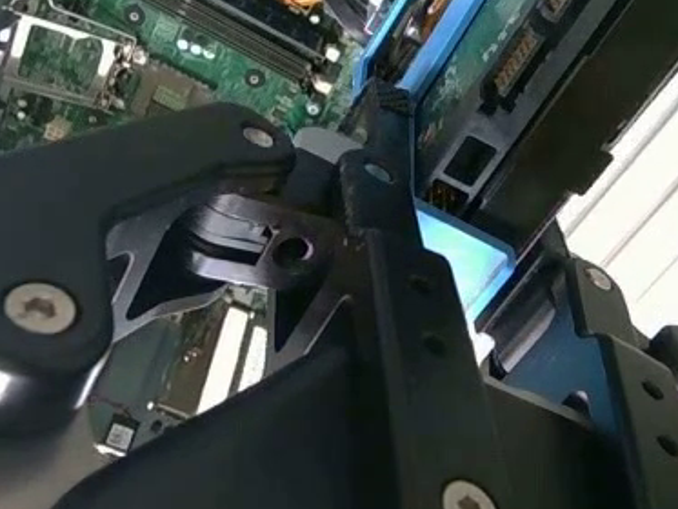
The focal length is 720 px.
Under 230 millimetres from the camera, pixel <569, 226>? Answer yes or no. No
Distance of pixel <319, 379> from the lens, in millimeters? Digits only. 81
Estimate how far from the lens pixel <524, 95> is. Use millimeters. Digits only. 113
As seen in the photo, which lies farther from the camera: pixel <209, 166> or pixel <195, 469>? pixel <209, 166>
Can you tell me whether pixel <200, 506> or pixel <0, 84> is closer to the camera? pixel <200, 506>
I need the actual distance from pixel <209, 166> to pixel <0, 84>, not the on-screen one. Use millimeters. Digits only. 396
